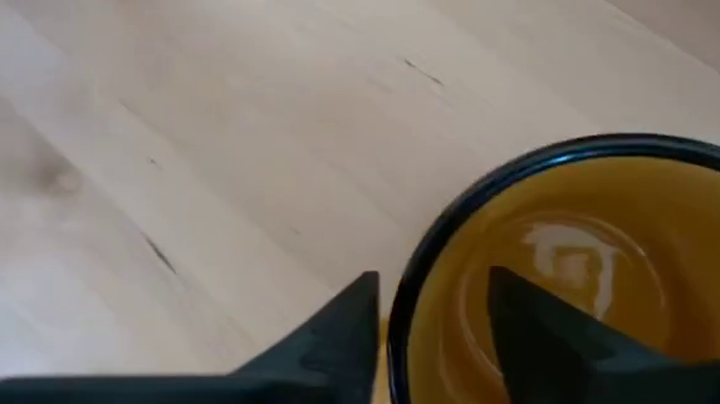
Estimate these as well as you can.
how far to strafe and how far to raise or lower to aim at the amber mug at (642, 221)
Use a full sentence.
Answer: The in-plane displacement between the gripper axis and the amber mug at (642, 221) amounts to 71 millimeters to the right and 9 millimeters up.
What is the projected distance from the fingertips to the amber mug at (642, 221) along the approach direction? Use a full sentence.
Answer: Projected onto the approach axis, the distance from the fingertips to the amber mug at (642, 221) comes to 30 millimeters.
